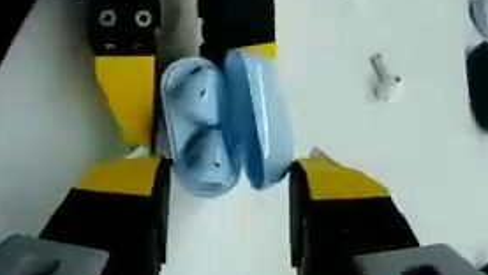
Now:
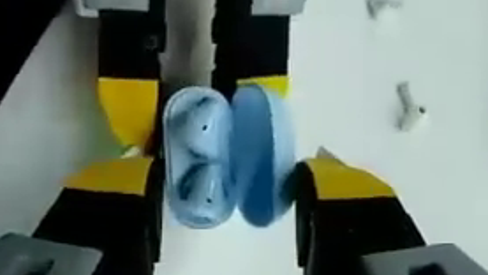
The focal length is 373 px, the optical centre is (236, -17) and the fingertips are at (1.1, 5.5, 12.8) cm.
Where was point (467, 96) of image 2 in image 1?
[438, 67]
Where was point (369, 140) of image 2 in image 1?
[350, 109]
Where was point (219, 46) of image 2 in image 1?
[205, 21]
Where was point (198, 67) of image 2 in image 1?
[185, 43]
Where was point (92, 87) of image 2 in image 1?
[87, 68]
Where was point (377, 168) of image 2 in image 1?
[368, 164]
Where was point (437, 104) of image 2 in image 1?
[411, 74]
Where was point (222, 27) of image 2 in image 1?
[208, 1]
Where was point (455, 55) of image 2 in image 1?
[425, 28]
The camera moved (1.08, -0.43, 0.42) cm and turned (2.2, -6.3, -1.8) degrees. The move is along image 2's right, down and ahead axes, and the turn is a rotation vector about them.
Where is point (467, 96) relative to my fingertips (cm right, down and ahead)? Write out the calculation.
In image 1: (438, 67)
Lens distortion: too large to triangulate
Depth by eye ≈ 24.2 cm
Right of the camera ≈ 18.1 cm
Down from the camera ≈ 8.8 cm
Offset = (right, down, depth) - fingertips = (18.1, 8.8, 24.2) - (1.1, 5.5, 12.8) = (17.0, 3.3, 11.4) cm
Between the fingers? no
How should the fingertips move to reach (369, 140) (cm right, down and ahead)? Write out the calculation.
In image 1: (350, 109)
Lens distortion: too large to triangulate
Depth by eye ≈ 18.4 cm
Right of the camera ≈ 7.3 cm
Down from the camera ≈ 8.6 cm
Offset = (right, down, depth) - fingertips = (7.3, 8.6, 18.4) - (1.1, 5.5, 12.8) = (6.2, 3.1, 5.6) cm
Between the fingers? no
